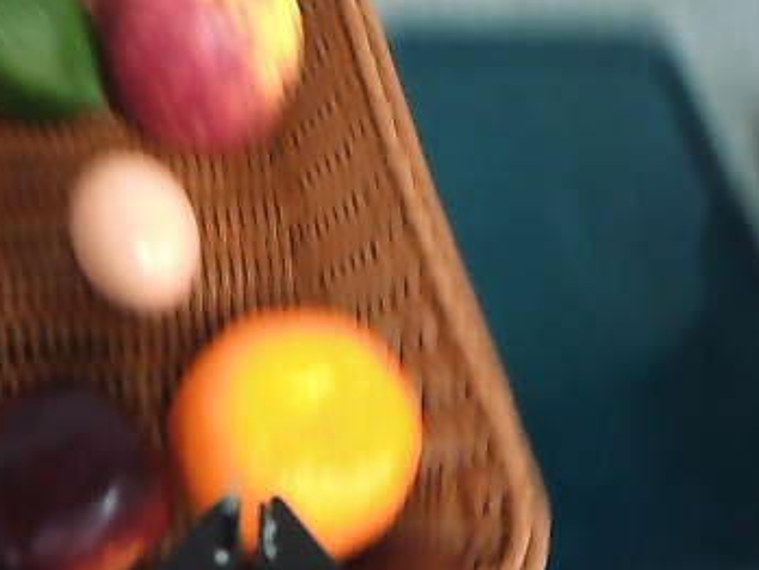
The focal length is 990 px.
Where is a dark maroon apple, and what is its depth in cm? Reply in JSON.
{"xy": [48, 505], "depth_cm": 25.8}
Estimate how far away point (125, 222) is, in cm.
32.3
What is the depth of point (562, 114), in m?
0.46
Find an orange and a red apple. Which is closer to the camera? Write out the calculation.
Orange: pixel (296, 407), depth ≈ 28.6 cm
Red apple: pixel (198, 5), depth ≈ 33.1 cm
Comparison: 28.6 < 33.1
Answer: orange
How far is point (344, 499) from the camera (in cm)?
28.2
